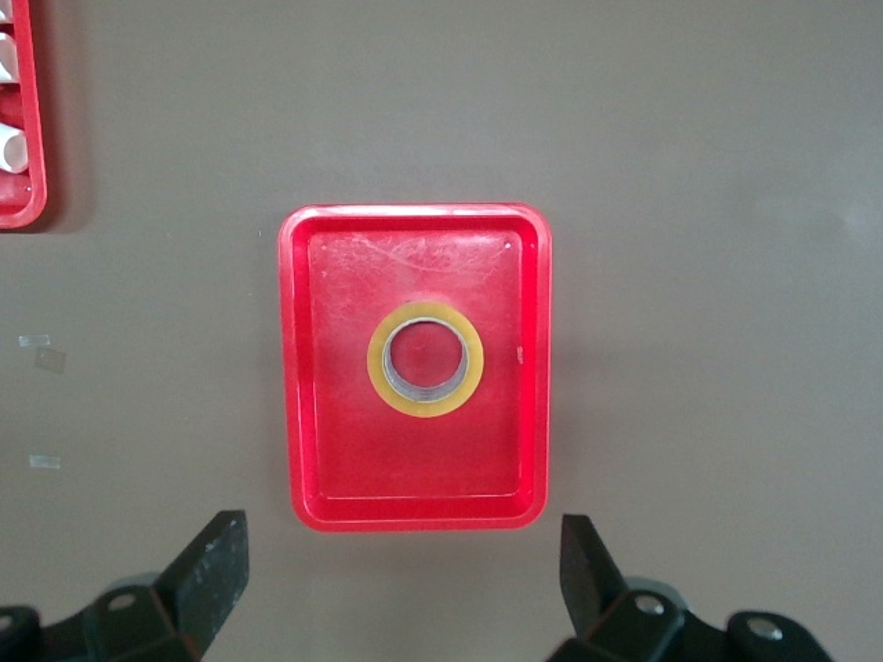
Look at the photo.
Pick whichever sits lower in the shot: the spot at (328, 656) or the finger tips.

the spot at (328, 656)

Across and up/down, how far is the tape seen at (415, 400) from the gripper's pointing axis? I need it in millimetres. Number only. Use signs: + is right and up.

[-14, -44]

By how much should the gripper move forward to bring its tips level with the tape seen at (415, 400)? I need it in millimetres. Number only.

343

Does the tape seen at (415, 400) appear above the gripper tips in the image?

yes

